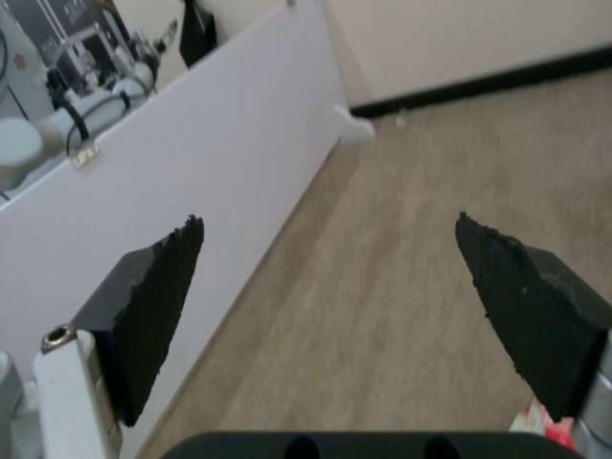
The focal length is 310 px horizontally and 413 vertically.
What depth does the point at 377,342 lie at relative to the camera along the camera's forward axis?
1.852 ft

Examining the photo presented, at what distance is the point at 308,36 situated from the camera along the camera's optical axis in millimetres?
1009

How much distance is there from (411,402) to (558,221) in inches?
15.21

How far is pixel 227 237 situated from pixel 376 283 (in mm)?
366

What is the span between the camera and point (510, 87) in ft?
2.97

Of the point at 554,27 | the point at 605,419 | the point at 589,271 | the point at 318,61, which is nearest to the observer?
the point at 605,419

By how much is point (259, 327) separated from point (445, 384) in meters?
0.40

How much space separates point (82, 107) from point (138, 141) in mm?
364

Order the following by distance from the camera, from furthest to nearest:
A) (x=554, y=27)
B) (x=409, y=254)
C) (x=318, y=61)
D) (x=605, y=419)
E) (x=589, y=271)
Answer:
(x=318, y=61)
(x=554, y=27)
(x=409, y=254)
(x=589, y=271)
(x=605, y=419)

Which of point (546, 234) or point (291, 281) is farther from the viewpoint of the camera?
point (291, 281)

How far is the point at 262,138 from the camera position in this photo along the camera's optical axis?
0.85 metres

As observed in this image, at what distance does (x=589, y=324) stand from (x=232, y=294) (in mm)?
757

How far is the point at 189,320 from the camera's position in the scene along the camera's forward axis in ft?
2.25

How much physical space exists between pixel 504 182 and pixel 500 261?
0.71m

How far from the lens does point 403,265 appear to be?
656mm

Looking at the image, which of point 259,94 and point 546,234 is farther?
point 259,94

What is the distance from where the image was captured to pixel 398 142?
988mm

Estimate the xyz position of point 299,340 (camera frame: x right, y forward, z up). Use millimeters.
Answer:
(-12, 641, -173)

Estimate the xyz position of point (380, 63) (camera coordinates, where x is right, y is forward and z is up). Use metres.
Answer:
(0.261, 1.070, 0.432)

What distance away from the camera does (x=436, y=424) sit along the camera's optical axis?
0.44 m

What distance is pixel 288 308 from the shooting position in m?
0.71

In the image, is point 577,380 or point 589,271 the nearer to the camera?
point 577,380

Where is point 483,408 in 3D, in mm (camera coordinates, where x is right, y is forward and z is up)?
(250, 429, -190)
